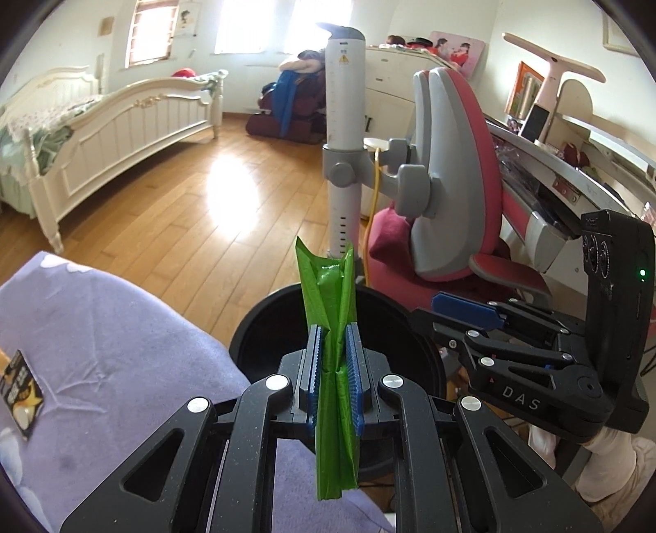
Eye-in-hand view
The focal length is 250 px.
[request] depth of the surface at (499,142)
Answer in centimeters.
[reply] Looks like 30.1 centimeters.
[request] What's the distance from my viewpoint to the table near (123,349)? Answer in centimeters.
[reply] 13.1 centimeters, roughly.
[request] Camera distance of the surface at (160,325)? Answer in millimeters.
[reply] The camera is 155 millimeters from the surface at (160,325).
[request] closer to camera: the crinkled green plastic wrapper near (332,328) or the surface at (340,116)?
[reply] The crinkled green plastic wrapper near (332,328) is the nearer one.
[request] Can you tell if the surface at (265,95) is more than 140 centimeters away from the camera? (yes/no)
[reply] yes
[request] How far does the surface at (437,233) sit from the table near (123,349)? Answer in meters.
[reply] Approximately 0.467 meters.
